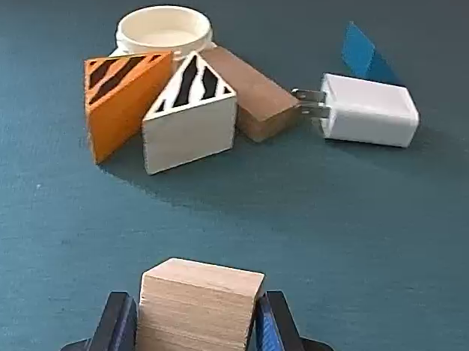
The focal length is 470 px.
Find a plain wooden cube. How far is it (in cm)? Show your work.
Position in the image: (198, 325)
Edge pixels: (138, 313), (248, 334)
Span in pixels = √((248 - 138)² + (334 - 313)²) = 112 px
Actual span ≈ 2.9 cm
Distance from the camera = focal length × actual span / span in pixels = 470 × 2.9 / 112 = 12.2 cm
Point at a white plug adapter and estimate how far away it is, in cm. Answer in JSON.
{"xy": [370, 109], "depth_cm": 19.9}
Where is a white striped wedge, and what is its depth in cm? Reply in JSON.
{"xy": [191, 122], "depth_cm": 18.6}
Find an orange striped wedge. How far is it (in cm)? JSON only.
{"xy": [123, 105], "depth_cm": 19.5}
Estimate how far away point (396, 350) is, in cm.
14.3
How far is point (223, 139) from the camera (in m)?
0.202
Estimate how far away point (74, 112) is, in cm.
22.6
